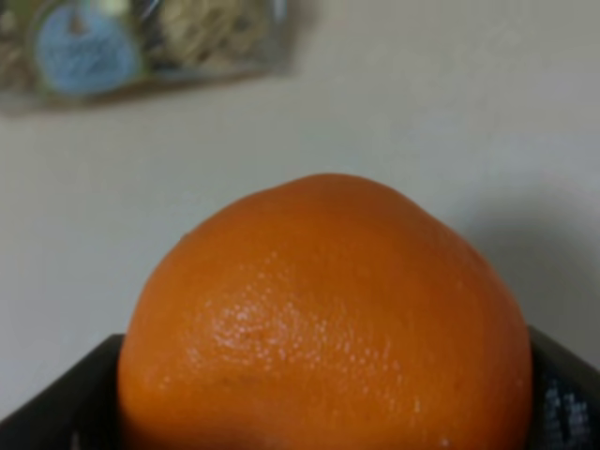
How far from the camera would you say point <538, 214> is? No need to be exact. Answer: 229 millimeters
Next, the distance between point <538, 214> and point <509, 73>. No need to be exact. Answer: 56 millimeters
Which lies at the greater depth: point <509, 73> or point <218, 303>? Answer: Point <509, 73>
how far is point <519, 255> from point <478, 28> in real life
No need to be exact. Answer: 90 millimeters
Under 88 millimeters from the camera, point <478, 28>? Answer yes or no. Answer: No
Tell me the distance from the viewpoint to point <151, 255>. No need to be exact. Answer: 239 millimeters
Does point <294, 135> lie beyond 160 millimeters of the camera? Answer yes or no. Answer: Yes
